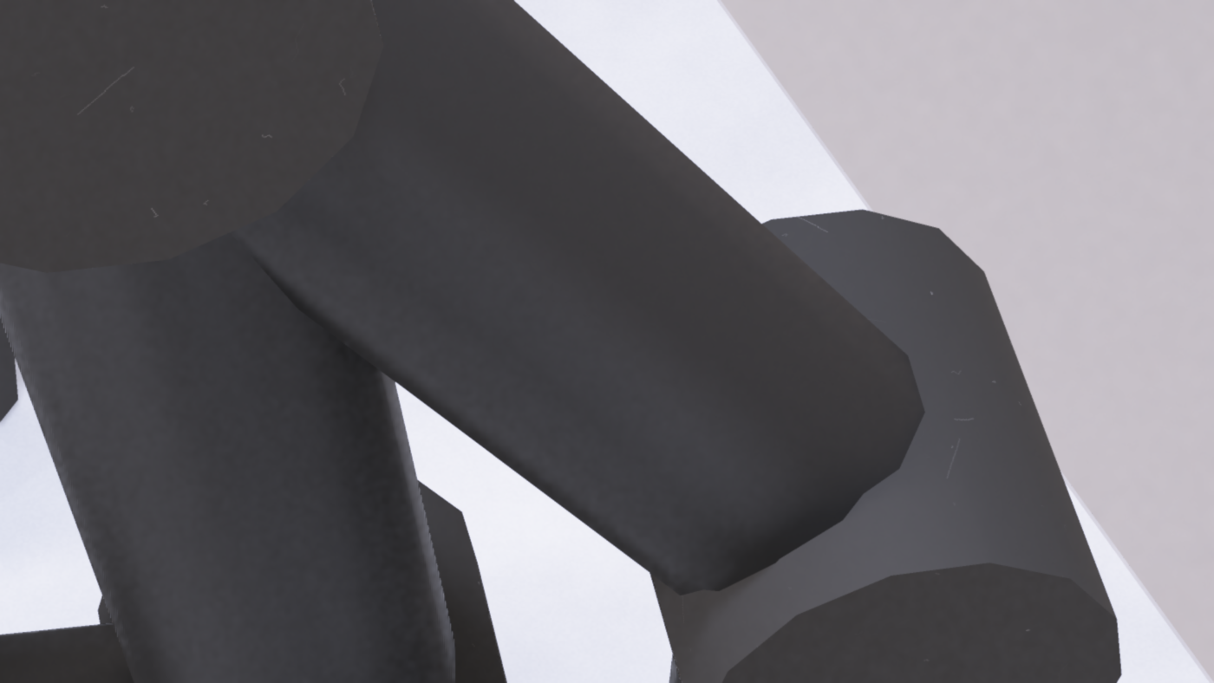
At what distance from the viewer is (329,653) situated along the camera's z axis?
22.49 inches

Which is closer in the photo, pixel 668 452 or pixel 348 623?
pixel 668 452

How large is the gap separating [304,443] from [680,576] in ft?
0.22

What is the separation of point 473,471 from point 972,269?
18.6cm

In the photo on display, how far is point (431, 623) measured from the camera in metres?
0.60

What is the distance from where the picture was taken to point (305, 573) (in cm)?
55.3

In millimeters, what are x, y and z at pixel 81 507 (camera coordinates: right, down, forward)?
(-76, 24, 549)

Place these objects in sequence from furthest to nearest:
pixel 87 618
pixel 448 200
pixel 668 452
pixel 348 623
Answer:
pixel 87 618, pixel 348 623, pixel 668 452, pixel 448 200

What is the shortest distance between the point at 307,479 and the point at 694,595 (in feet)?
0.22

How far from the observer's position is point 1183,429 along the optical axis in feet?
5.64

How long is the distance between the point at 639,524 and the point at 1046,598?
6.3 cm

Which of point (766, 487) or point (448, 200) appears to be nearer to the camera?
point (448, 200)

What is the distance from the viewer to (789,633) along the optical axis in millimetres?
555

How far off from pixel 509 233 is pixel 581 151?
0.02 metres

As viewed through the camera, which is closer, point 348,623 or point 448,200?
point 448,200

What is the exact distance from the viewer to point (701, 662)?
0.57 m

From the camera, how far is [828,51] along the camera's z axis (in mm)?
1874

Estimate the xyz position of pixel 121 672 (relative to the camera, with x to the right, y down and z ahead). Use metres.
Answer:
(-0.079, 0.054, 0.613)

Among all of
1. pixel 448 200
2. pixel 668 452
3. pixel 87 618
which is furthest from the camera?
pixel 87 618

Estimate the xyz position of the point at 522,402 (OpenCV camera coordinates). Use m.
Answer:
(-0.012, 0.008, 0.521)

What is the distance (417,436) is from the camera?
0.78 m

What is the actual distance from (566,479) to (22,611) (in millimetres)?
231

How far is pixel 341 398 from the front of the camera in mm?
532
